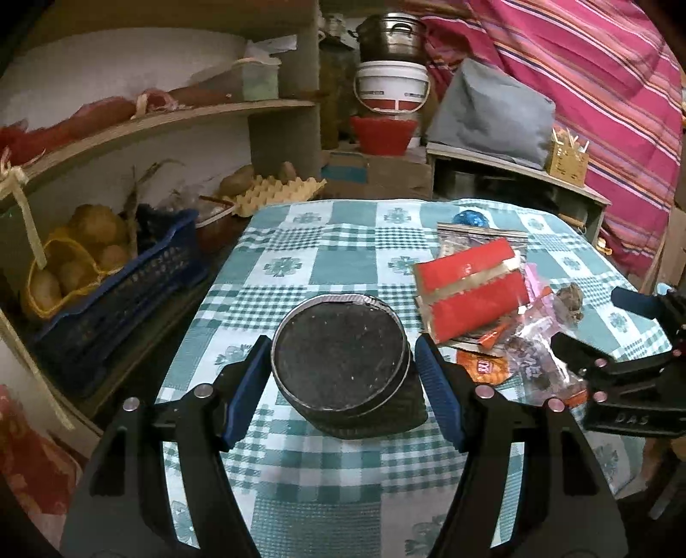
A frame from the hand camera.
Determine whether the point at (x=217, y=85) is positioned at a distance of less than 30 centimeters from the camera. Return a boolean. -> False
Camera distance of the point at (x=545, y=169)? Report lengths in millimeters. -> 712 millimeters
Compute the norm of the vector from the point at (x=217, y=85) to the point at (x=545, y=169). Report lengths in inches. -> 42.5 inches
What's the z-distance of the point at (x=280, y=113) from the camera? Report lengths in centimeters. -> 72.4 centimeters
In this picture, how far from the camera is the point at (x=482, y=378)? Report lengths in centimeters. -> 18.3 centimeters
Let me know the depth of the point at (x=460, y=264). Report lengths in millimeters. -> 215 millimeters
